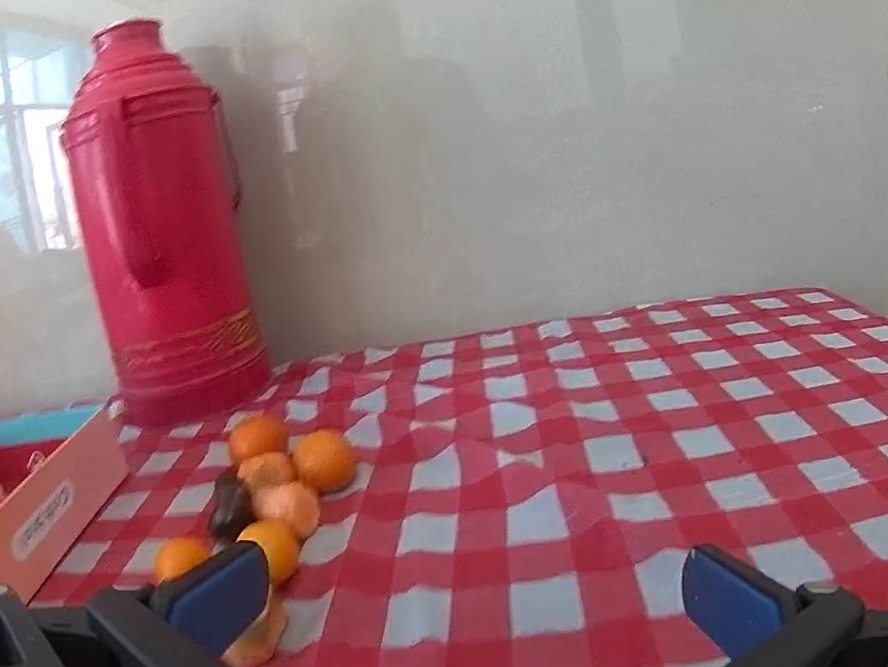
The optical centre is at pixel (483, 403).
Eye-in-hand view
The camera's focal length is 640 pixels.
The camera defines the axes x right, y down, z forward. What's the position of the red flask relative to it in m?
=> (-0.263, -0.210, 0.423)
